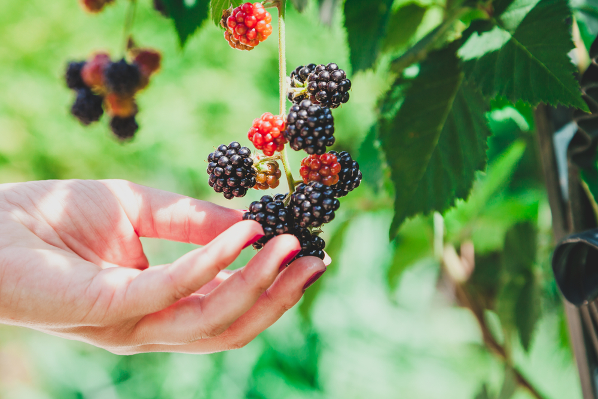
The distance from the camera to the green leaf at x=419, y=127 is 220 millimeters.
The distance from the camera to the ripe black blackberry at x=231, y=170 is 185 millimeters.
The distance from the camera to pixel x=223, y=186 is 185 millimeters.
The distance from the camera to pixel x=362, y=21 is 224 millimeters.
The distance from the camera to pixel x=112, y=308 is 188 millimeters.
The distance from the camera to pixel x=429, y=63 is 227 millimeters.
